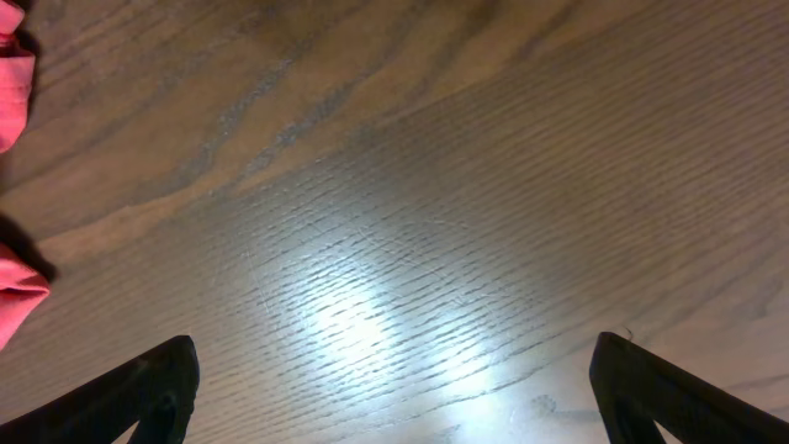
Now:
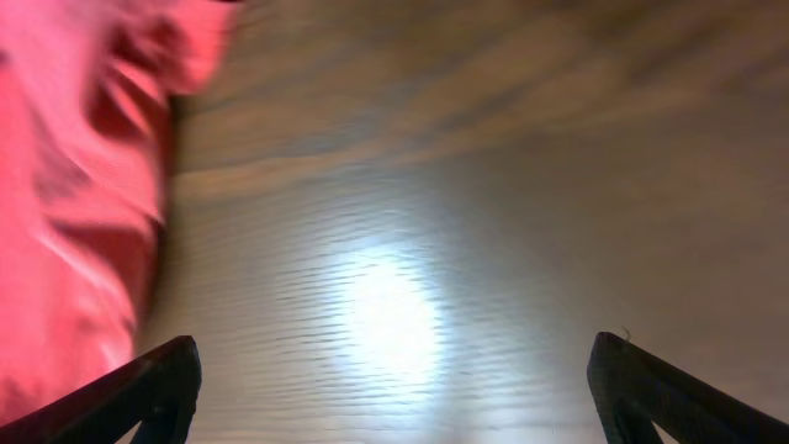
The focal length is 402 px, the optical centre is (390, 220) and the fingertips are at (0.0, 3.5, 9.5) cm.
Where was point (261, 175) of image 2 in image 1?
[117, 228]
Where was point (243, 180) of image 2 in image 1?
[100, 237]
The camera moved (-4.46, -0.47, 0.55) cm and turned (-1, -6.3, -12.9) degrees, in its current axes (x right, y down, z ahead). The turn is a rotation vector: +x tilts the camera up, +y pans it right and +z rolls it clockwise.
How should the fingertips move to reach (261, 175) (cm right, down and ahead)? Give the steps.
Match in image 1: (117, 228)
Lens distortion: small
With the camera's turn undone = (117, 228) rotated by (1, 6.3, 12.9) degrees = (182, 168)
Parallax in x = 182 − 261 = -79 px
Pixels from centre = 182 − 390 = -208 px
Depth = (focal length × move right − pixels from centre × move ahead) / parallax = (402 × (-4.46) − (-208) × 0.55) / (-79) = (-1792.92 − (-114.4)) / (-79) = -1678.52 / (-79) = 21.2 cm
Right of the camera = (x − centre x) × depth / focal length = (261 − 390) × 21.2 / 402 = -6.8 cm
Down from the camera = (y − centre y) × depth / focal length = (175 − 220) × 21.2 / 402 = -2.4 cm
From the fingertips = (right, down, depth) − fingertips = (-6.8, -2.4, 21.2) − (0.0, 3.5, 9.5) = (-6.8, -5.9, 11.7) cm
Is that point where the fingertips would close? no
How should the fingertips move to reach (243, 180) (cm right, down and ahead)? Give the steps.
Match in image 1: (100, 237)
Lens distortion: small
With the camera's turn undone = (100, 237) rotated by (1, 6.3, 12.9) degrees = (166, 173)
Parallax in x = 166 − 243 = -77 px
Pixels from centre = 166 − 390 = -224 px
Depth = (focal length × move right − pixels from centre × move ahead) / parallax = (402 × (-4.46) − (-224) × 0.55) / (-77) = (-1792.92 − (-123.2)) / (-77) = -1669.72 / (-77) = 21.7 cm
Right of the camera = (x − centre x) × depth / focal length = (243 − 390) × 21.7 / 402 = -7.9 cm
Down from the camera = (y − centre y) × depth / focal length = (180 − 220) × 21.7 / 402 = -2.2 cm
From the fingertips = (right, down, depth) − fingertips = (-7.9, -2.2, 21.7) − (0.0, 3.5, 9.5) = (-7.9, -5.7, 12.2) cm
Is that point where the fingertips would close? no
